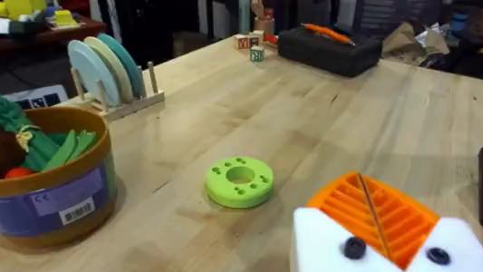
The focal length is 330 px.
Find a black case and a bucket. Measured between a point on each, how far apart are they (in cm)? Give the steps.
Black case: pixel (328, 45), depth ≈ 79.0 cm
Bucket: pixel (47, 185), depth ≈ 29.1 cm
Difference in the image plane ≈ 44.3 cm
Depth difference = 79.0 - 29.1 = 49.9 cm
Straight-line distance = sqrt(difference in the image plane^2 + depth difference^2) = sqrt(44.3^2 + 49.9^2) = 66.7 cm
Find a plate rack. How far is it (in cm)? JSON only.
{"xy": [129, 108], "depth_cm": 57.9}
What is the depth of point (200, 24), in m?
2.796
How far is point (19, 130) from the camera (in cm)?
33.6
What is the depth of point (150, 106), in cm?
60.7
